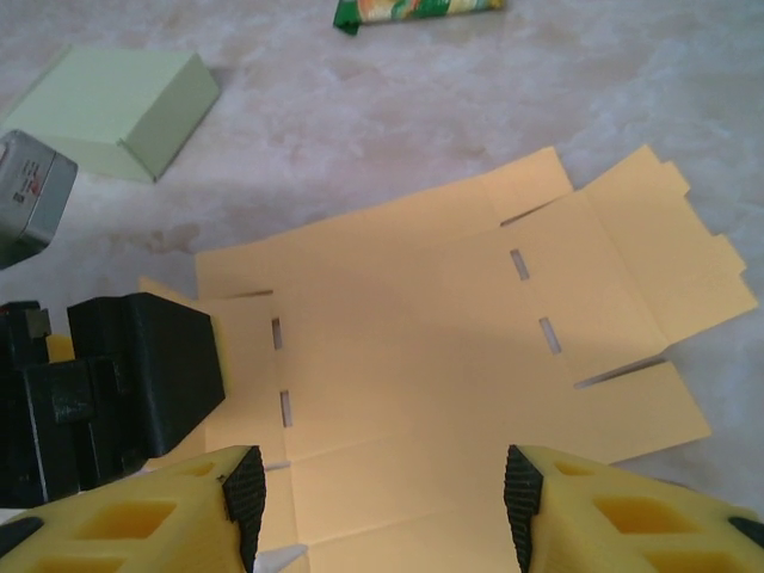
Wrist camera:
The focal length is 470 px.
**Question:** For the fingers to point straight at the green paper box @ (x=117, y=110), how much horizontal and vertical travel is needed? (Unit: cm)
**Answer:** left 20.2 and up 4.3

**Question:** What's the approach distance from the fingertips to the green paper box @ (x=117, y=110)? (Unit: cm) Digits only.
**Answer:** 31.3

